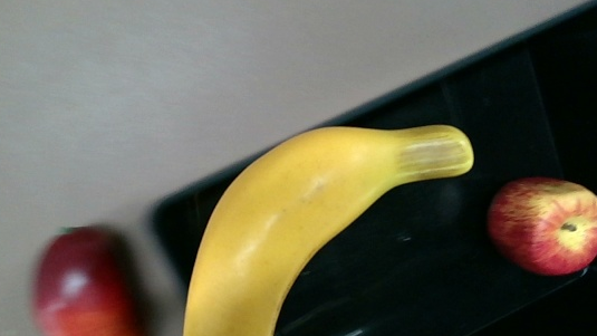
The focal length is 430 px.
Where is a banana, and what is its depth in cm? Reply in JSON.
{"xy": [314, 182], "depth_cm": 14.0}
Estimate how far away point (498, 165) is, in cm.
35.2
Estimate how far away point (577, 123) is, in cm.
33.1
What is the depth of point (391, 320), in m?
0.361
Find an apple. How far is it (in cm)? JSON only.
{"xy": [545, 221], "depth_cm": 31.4}
